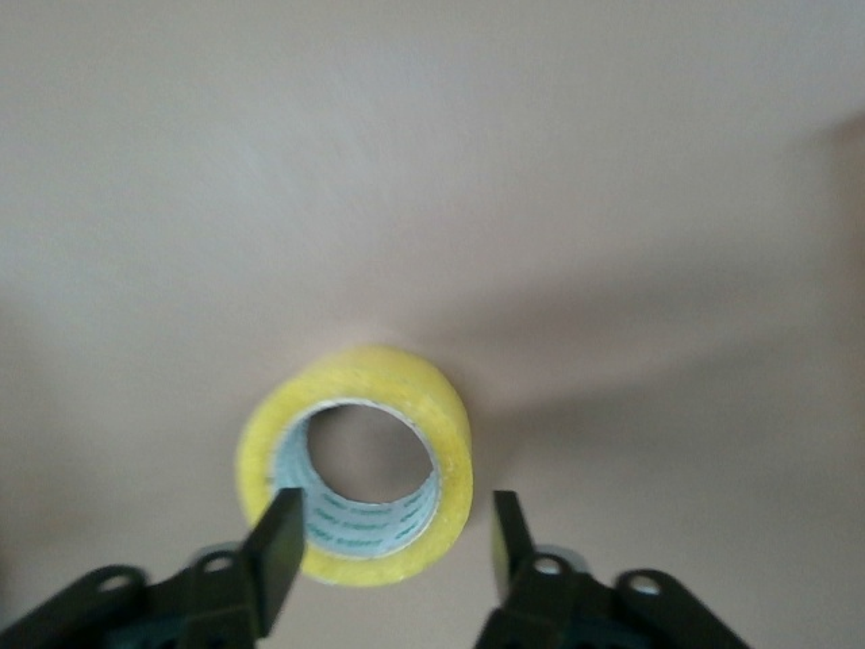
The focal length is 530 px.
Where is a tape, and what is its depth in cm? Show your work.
Pixel: (361, 544)
Edges: (237, 475), (470, 459)
Span in pixels = √((470 - 237)² + (475 - 459)²) = 234 px
Physical span ≈ 10.9 cm
Distance from the camera = focal length · physical span / span in pixels = 530 · 10.9 / 234 = 24.7 cm
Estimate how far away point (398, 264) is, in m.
0.28
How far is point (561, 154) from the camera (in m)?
0.26
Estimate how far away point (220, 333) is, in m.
0.29
